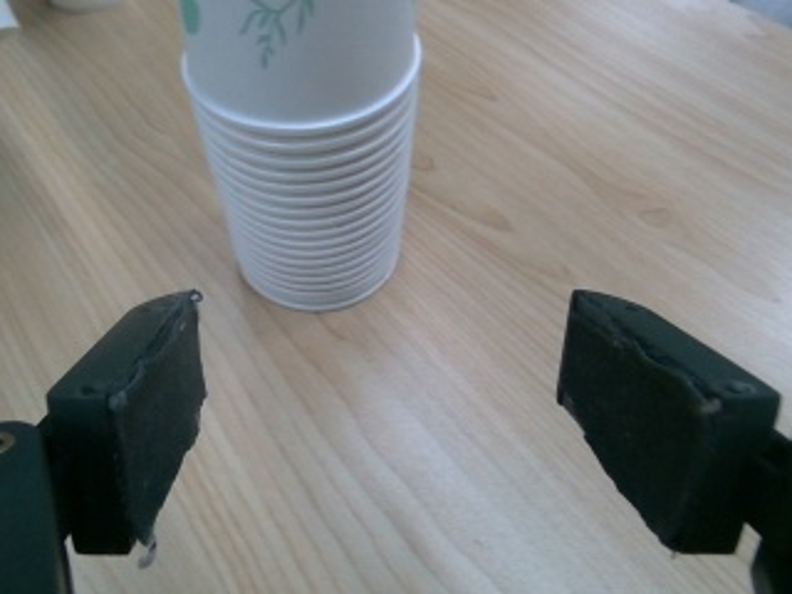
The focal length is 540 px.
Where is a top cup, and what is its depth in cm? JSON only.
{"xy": [293, 60], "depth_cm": 13.1}
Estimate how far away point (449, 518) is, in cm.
18.0
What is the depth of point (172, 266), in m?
0.239
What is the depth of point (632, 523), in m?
0.177
